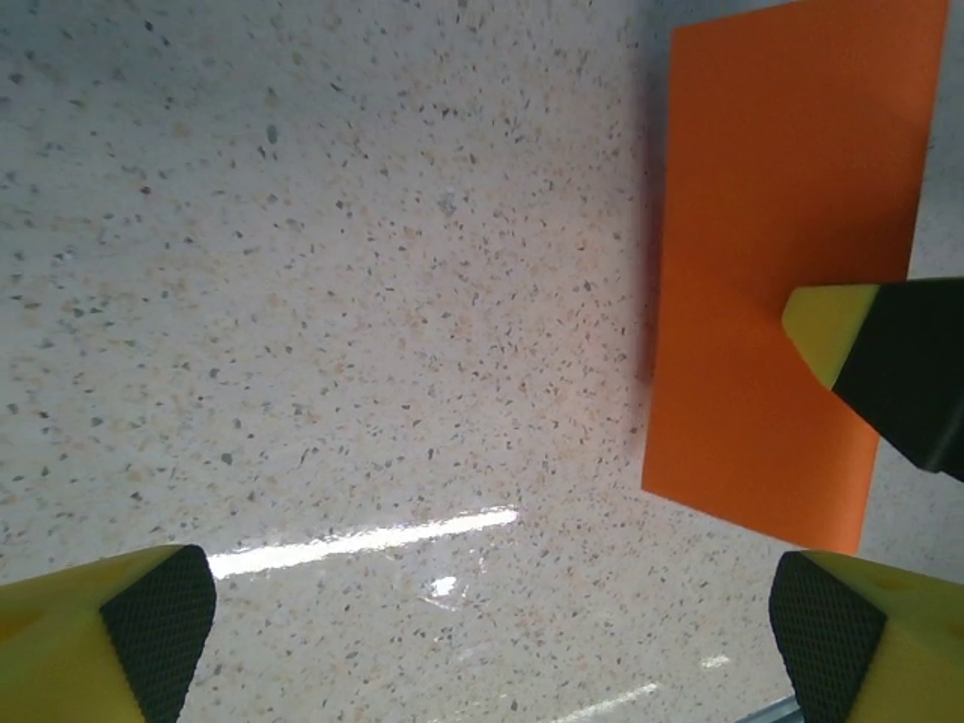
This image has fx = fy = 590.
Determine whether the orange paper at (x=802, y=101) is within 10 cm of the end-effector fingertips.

No

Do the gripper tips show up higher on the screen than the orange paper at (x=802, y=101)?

No

